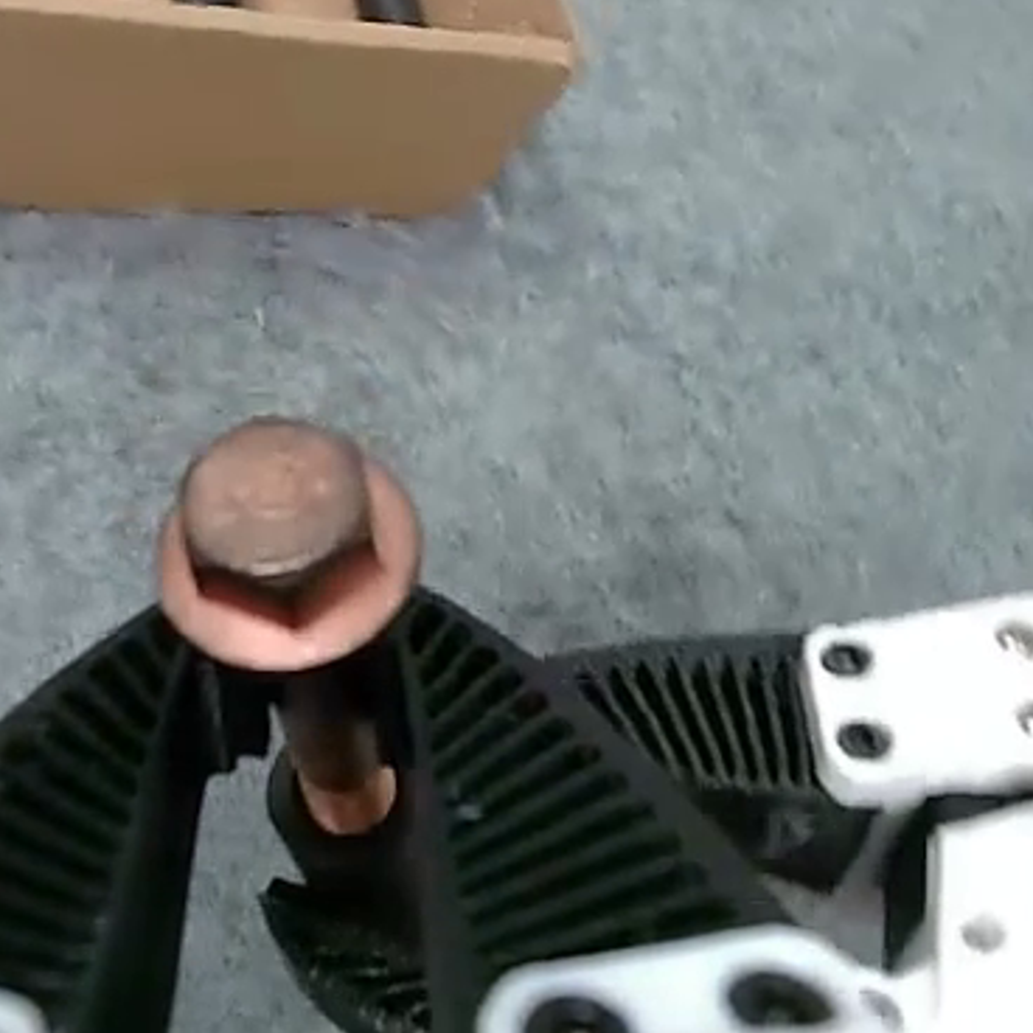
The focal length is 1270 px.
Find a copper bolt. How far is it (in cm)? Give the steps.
Position in the image: (290, 551)
Endpoints: (162, 611), (380, 633)
Size in the image = sqrt((380 - 162)^2 + (633 - 611)^2) = 219 px
Physical size: about 1.9 cm
Distance from the camera = focal length * physical size / size in the image = 1270 * 1.9 / 219 = 11.0 cm
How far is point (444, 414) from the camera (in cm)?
32.1
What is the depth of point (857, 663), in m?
0.147
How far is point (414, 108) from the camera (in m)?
0.293
